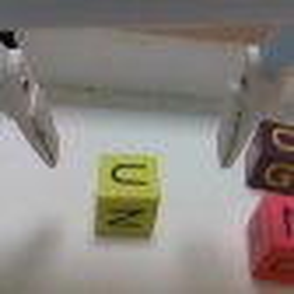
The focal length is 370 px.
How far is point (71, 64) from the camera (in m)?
0.303
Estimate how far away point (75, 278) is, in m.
0.200
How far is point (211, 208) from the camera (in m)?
0.246
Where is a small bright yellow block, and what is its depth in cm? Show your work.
Position in the image: (127, 194)
Opposite edges: (127, 155), (127, 232)
Apparent size = 232 − 155 = 77 px
True size ≈ 4.5 cm
Distance = focal length × true size / apparent size = 370 × 4.5 / 77 = 21.6 cm
